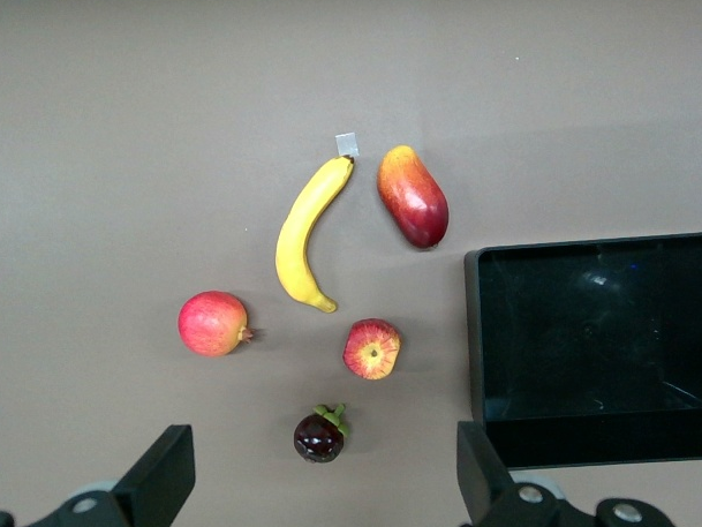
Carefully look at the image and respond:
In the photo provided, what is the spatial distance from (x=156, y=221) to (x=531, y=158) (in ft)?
1.54

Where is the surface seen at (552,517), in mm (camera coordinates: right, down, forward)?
(44, 56, 96)

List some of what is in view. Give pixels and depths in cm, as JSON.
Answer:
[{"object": "apple", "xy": [372, 349], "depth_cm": 50.2}, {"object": "banana", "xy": [293, 239], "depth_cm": 52.0}, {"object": "box", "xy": [474, 330], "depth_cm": 49.0}]

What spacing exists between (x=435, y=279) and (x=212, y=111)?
34.3 centimetres

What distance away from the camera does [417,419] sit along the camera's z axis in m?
0.57

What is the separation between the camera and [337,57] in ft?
1.75

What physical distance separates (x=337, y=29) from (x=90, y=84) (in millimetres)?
311

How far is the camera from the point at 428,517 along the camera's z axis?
1.909 feet

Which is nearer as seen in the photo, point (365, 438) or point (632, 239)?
point (632, 239)

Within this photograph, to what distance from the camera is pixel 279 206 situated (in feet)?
1.82

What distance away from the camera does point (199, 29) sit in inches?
21.19

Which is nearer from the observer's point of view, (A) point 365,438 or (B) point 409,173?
(B) point 409,173

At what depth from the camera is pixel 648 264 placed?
540 millimetres

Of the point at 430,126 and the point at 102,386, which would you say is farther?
the point at 102,386

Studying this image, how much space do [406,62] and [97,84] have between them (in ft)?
1.24

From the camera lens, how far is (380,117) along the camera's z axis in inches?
21.21

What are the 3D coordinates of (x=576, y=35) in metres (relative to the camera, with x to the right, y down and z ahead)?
(0.267, -0.270, 0.521)

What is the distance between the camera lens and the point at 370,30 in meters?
0.53
